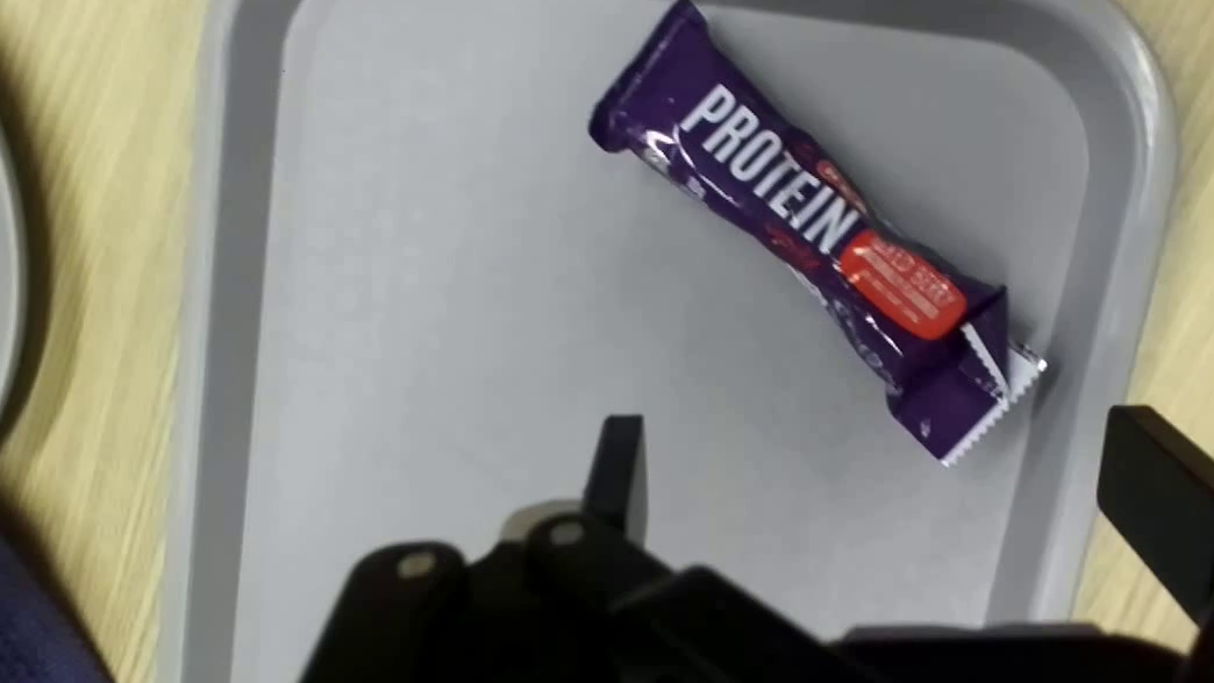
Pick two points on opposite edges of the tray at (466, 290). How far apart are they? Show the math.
True span ≈ 31.0 cm
Edge pixels: (181, 358), (1133, 358)
Span in pixels = 1133 - 181 = 952 px
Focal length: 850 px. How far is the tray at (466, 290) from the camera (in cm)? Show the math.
Distance from the camera = focal length * true span / span in pixels = 850 * 31.0 / 952 = 27.7 cm
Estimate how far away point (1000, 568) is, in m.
0.263
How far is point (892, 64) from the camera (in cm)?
25.2
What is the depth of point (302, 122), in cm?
29.4
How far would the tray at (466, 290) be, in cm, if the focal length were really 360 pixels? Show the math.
Distance from the camera = focal length * true span / span in pixels = 360 * 31.0 / 952 = 11.7 cm
